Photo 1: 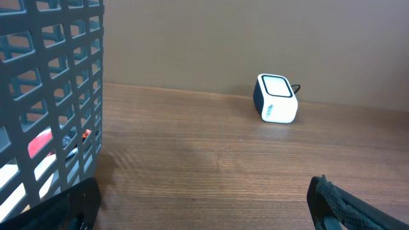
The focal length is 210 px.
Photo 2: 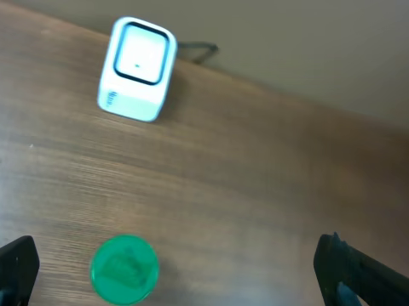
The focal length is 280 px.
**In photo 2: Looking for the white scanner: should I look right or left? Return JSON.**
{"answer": "left"}

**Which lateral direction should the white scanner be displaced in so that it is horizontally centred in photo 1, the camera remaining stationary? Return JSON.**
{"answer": "left"}

